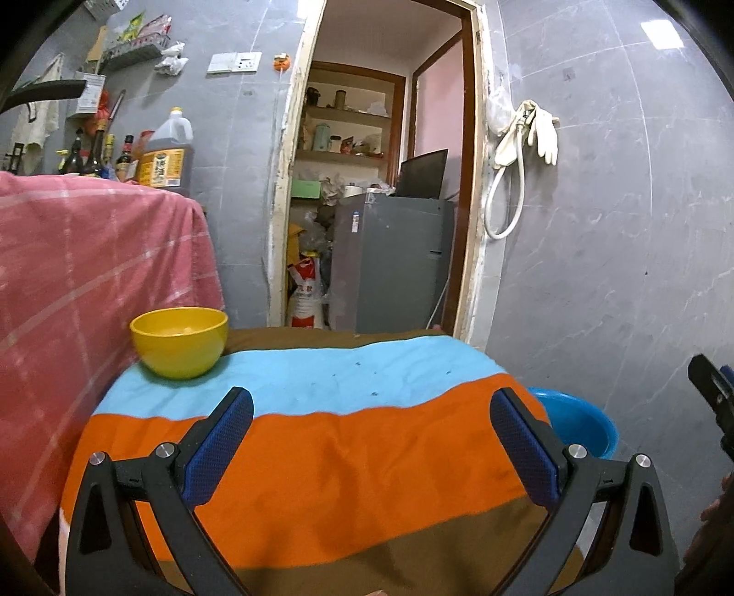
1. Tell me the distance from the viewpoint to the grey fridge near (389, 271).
1309 mm
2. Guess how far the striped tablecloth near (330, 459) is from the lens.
199 mm
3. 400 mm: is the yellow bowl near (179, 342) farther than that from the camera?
No
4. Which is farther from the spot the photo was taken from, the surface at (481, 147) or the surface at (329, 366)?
The surface at (481, 147)
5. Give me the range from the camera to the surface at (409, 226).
1275 mm
